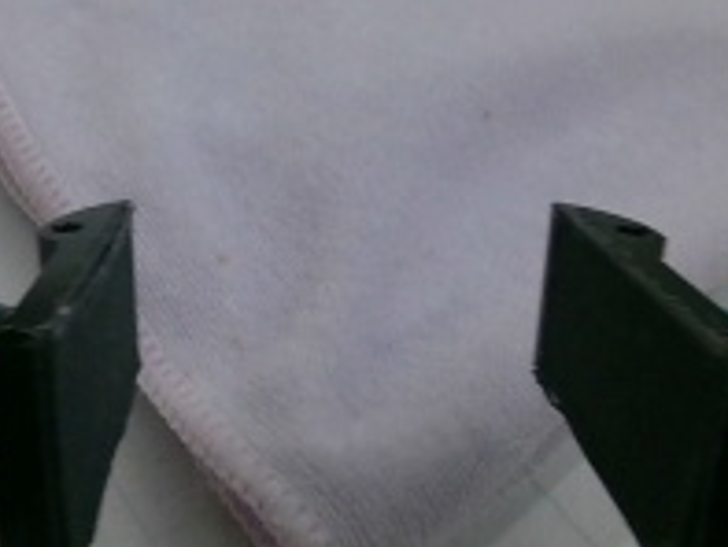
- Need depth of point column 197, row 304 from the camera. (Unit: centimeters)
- Close to 12.4 cm.
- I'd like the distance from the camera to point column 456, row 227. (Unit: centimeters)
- Somewhere near 16.8 cm.
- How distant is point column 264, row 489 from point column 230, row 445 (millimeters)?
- About 7 mm.
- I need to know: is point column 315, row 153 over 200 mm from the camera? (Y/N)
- N
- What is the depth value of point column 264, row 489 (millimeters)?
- Around 95 mm.
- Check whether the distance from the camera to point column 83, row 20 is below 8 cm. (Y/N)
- N
